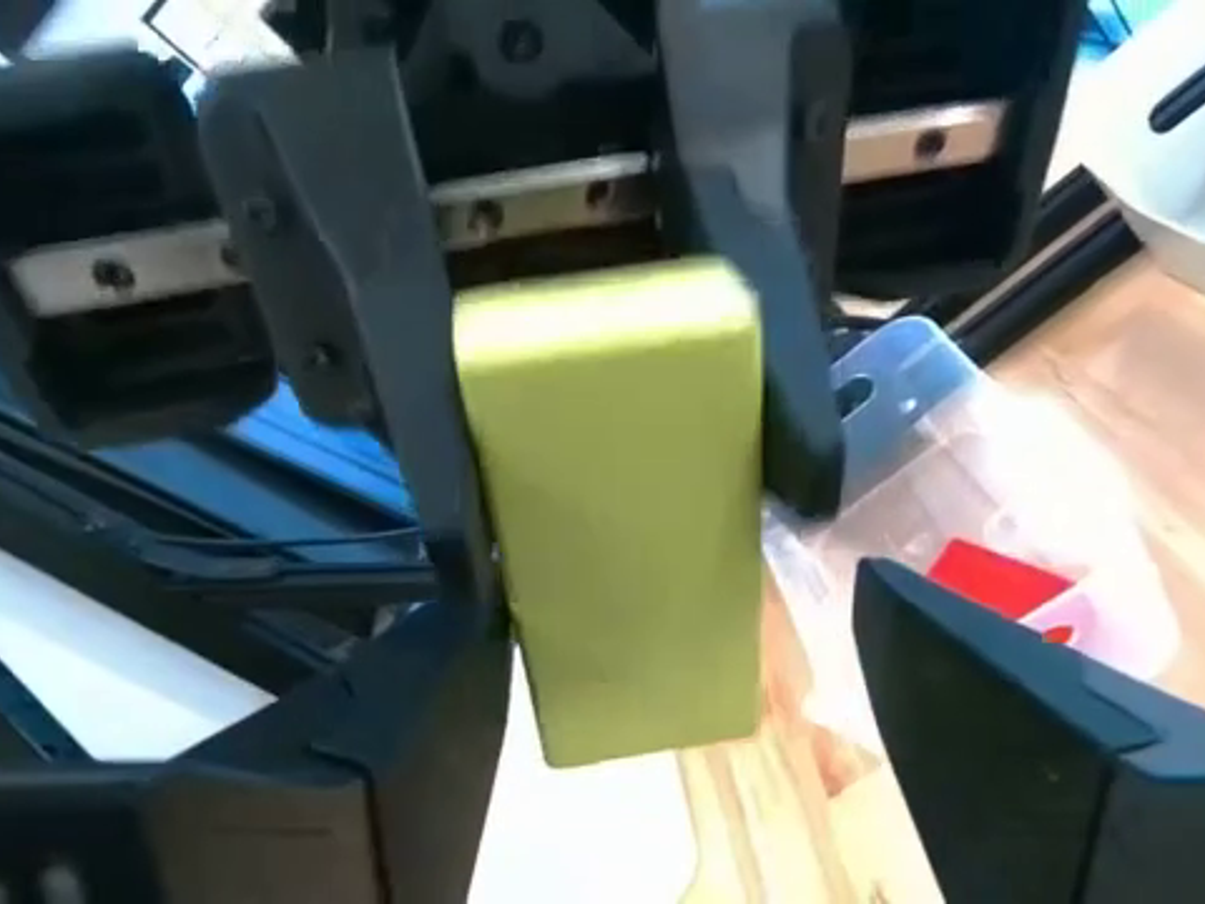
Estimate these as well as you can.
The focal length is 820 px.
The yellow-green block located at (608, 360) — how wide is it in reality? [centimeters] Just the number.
3.1
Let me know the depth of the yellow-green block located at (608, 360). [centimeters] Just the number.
8.8
